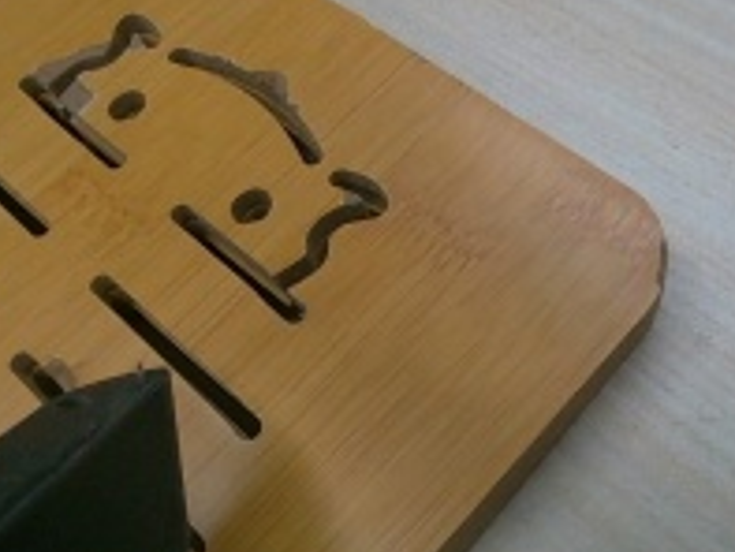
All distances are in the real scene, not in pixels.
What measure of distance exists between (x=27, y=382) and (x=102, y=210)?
3.6cm

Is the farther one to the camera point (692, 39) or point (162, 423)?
point (692, 39)

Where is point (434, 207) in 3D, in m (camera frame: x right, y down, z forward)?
(0.010, -0.010, 0.120)

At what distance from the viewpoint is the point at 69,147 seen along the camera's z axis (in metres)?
0.142

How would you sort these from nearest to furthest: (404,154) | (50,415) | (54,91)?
(50,415)
(404,154)
(54,91)

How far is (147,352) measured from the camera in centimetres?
10.7

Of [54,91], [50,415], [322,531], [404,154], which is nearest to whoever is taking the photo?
[50,415]

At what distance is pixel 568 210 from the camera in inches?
4.51

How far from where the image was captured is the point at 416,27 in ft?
0.496

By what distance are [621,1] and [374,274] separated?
0.071 m

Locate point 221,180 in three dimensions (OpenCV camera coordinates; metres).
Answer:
(-0.022, -0.014, 0.131)

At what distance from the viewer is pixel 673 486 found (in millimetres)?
102

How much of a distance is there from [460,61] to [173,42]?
0.049 meters

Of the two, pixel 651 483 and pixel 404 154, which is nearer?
pixel 651 483

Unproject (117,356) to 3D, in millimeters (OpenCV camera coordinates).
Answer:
(-30, 10, 106)

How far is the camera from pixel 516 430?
0.336ft

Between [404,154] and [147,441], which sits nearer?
[147,441]

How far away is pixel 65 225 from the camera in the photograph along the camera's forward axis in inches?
5.11

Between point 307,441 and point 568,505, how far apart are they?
0.036 metres

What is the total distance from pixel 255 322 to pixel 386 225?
0.080ft

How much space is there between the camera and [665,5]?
0.141m

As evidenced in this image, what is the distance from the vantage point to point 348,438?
107 mm
